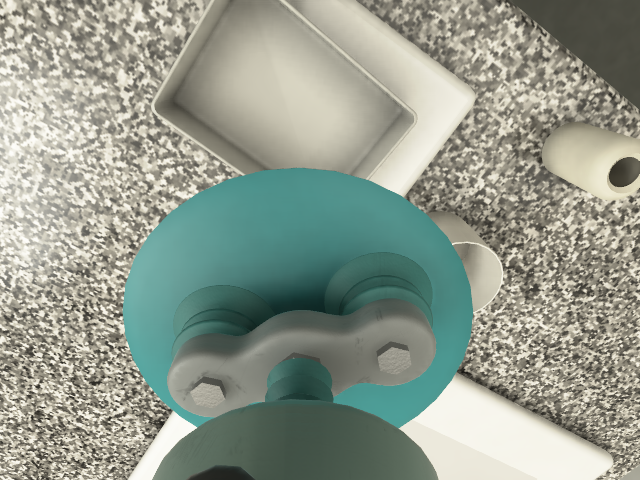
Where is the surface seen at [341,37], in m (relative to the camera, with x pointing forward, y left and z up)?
(0.364, -0.019, 0.177)

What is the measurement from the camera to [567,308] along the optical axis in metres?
0.523

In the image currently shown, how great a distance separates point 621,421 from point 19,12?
885 mm

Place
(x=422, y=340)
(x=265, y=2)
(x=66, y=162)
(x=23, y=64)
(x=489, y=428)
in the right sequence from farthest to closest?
(x=489, y=428), (x=66, y=162), (x=23, y=64), (x=265, y=2), (x=422, y=340)

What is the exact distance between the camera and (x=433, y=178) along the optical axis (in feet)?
1.466

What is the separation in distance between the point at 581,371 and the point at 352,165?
44.1cm

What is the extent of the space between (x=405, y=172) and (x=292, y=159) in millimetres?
113

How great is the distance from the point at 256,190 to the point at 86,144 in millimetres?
391

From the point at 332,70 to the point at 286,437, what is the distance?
0.362m

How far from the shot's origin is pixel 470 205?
0.461 meters

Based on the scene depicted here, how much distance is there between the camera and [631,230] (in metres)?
0.479

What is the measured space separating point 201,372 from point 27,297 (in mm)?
509

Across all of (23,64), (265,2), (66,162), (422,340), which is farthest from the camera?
(66,162)

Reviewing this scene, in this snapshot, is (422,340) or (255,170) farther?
(255,170)

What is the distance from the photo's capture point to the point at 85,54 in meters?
0.388

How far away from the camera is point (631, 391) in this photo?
0.587 metres

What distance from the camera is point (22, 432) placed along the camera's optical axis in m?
0.595

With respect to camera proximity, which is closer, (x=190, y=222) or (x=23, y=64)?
(x=190, y=222)

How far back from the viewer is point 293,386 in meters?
0.093

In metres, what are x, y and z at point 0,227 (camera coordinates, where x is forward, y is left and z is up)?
(0.460, 0.352, 0.014)

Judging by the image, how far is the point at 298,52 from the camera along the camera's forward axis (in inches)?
14.39

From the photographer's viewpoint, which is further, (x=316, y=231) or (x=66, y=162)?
(x=66, y=162)

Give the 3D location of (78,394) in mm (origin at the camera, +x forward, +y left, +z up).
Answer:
(566, 328, -210)
